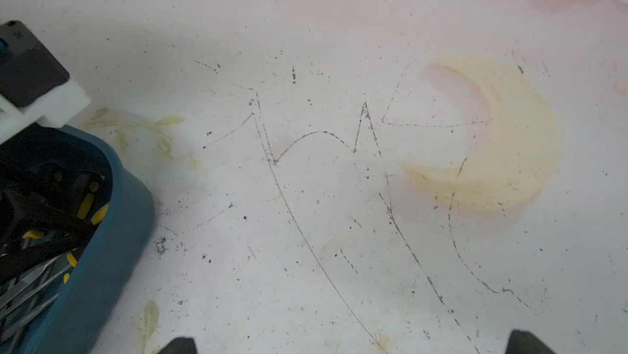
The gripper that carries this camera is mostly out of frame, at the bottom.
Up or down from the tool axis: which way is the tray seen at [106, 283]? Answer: down
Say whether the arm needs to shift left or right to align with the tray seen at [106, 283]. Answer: left
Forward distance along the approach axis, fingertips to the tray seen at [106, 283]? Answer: 4.4 in
